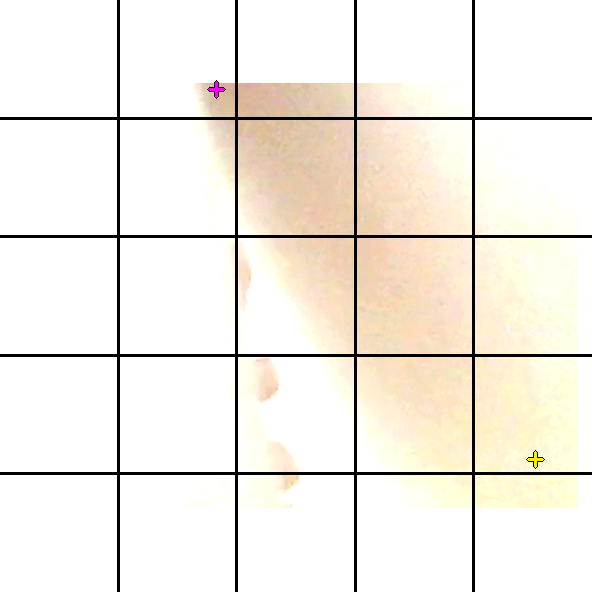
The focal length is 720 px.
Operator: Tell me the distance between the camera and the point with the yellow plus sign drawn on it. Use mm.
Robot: 105 mm
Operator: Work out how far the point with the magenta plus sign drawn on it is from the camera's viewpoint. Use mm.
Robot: 112 mm
